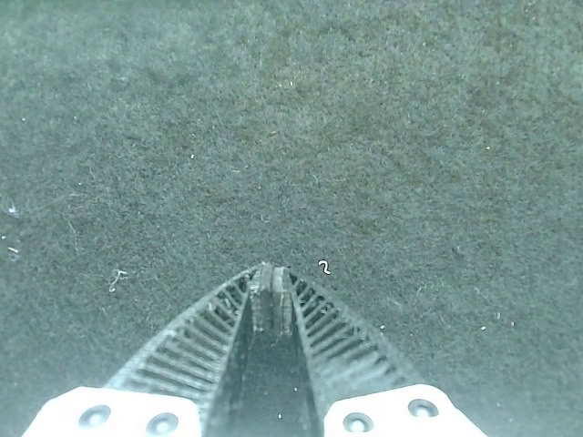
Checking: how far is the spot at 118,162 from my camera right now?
17.2 cm

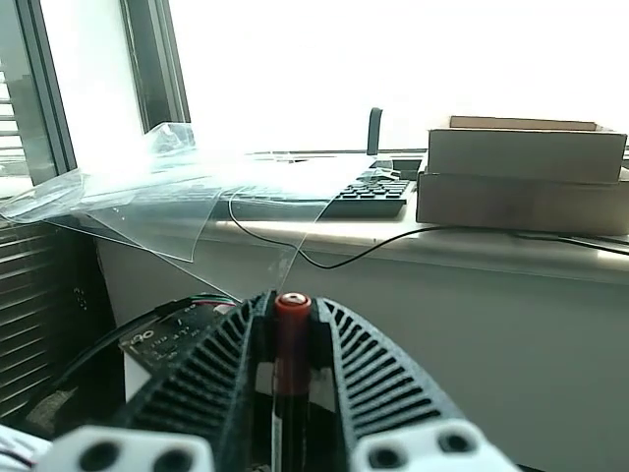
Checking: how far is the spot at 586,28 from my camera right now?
56.7 cm

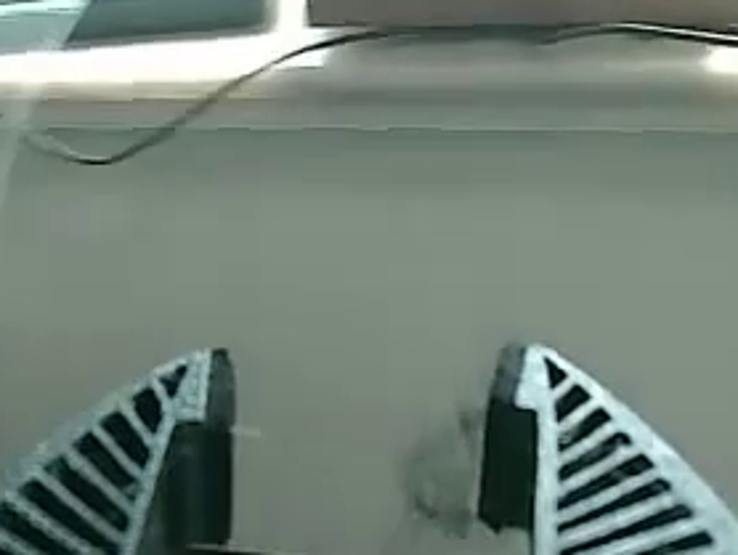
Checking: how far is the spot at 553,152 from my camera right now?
46.3 cm

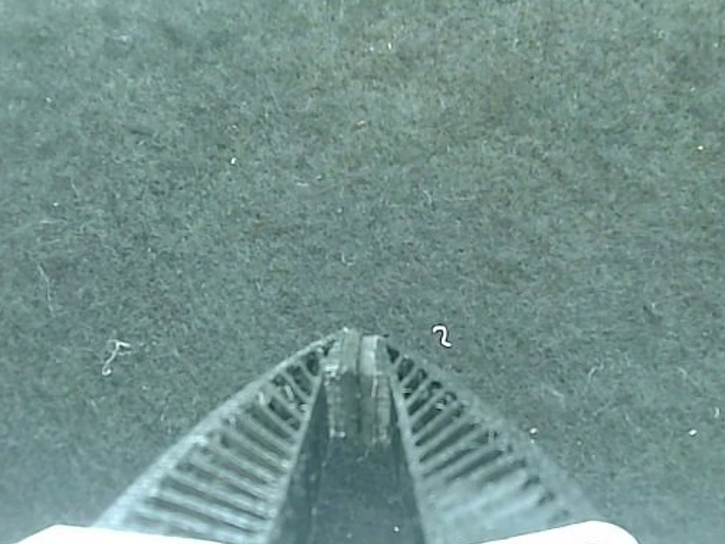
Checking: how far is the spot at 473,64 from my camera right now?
16.2 cm

